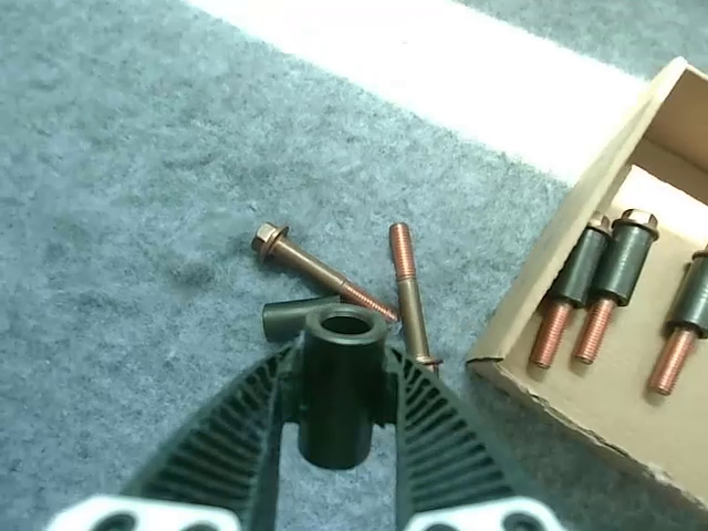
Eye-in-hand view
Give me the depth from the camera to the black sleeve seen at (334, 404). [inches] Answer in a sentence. I'd say 4.5 inches.
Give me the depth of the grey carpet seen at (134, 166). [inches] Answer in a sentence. I'd say 9.7 inches.
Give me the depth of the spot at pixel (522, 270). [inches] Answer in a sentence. I'd say 9.2 inches.
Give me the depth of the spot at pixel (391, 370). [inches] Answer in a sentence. I'd say 4.6 inches.
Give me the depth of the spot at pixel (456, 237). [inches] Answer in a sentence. I'd say 9.6 inches.
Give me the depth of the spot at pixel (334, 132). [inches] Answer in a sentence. I'd say 10.0 inches.
